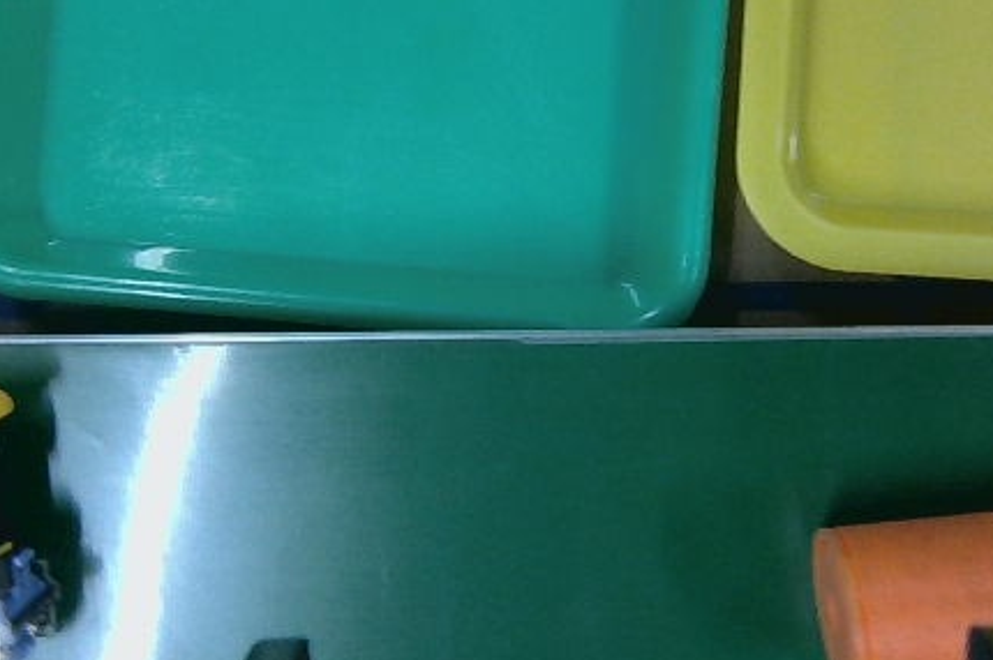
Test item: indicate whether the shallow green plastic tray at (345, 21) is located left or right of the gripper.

left

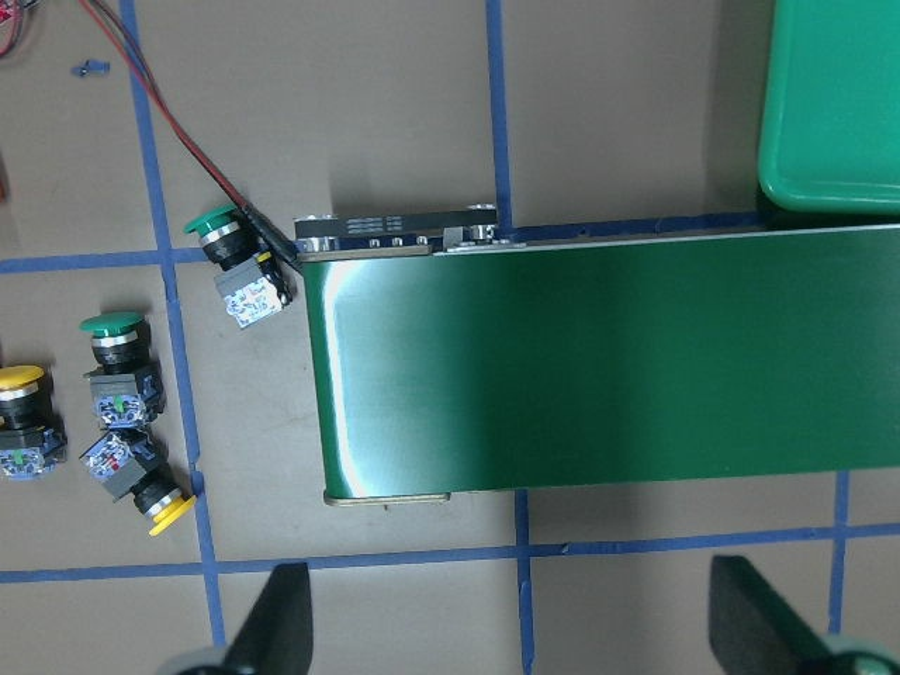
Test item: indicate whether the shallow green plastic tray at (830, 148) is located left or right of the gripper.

right

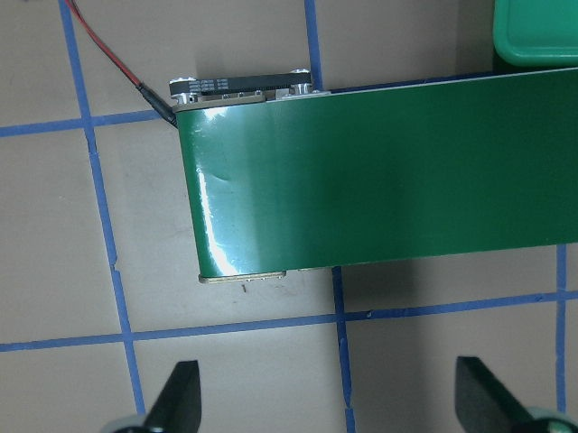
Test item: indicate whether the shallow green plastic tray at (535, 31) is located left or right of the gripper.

right

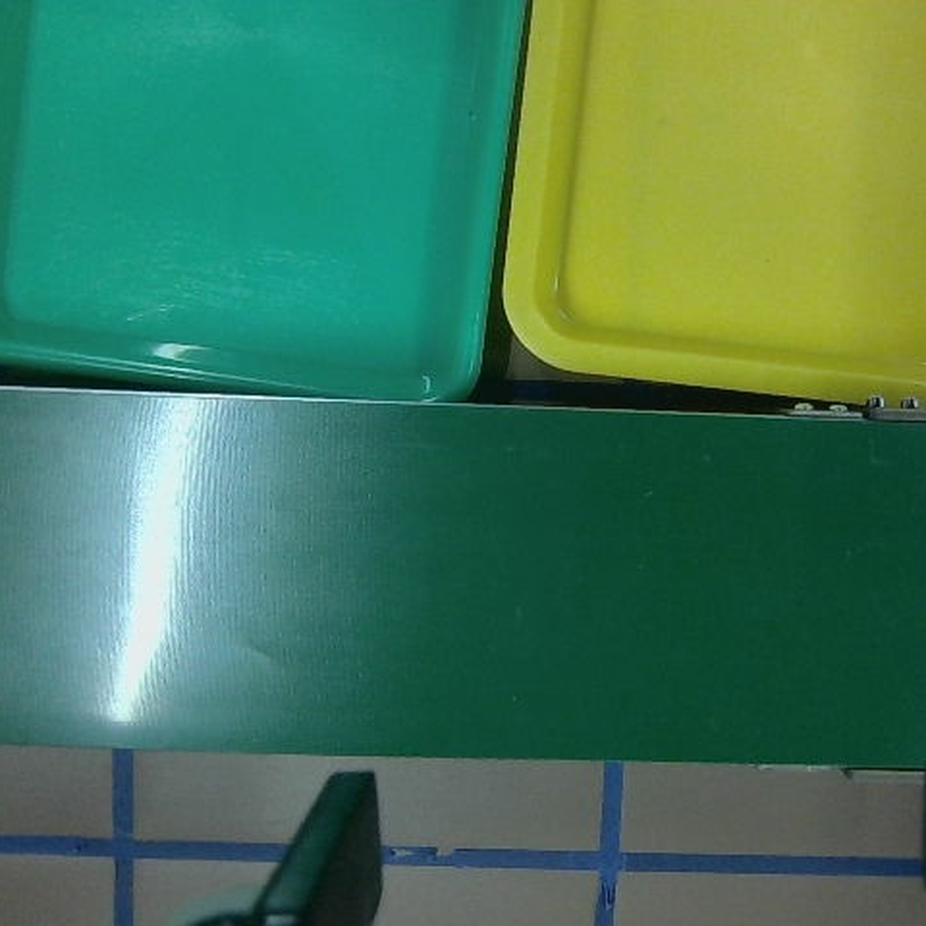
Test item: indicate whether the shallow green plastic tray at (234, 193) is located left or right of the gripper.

left

